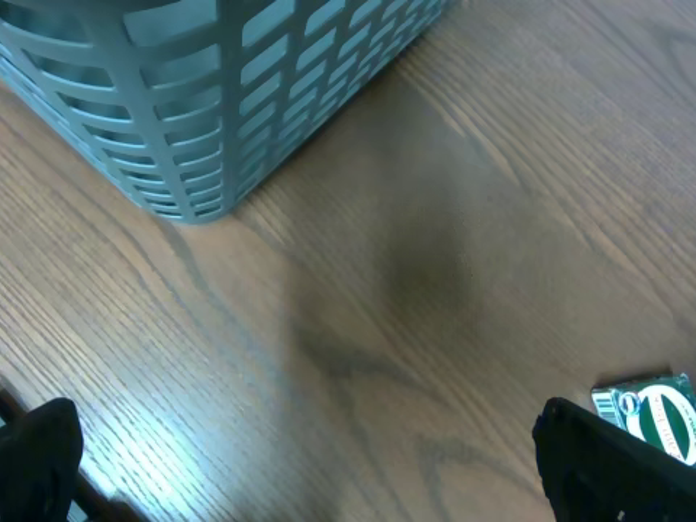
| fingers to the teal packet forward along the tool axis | 179 mm |
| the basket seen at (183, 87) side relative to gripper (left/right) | left |
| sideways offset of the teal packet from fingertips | 240 mm to the right |
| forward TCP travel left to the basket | 97 mm |
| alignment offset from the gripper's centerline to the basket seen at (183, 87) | 41 mm to the left, 55 mm up |
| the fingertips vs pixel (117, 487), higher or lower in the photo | higher |
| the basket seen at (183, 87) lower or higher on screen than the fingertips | higher |
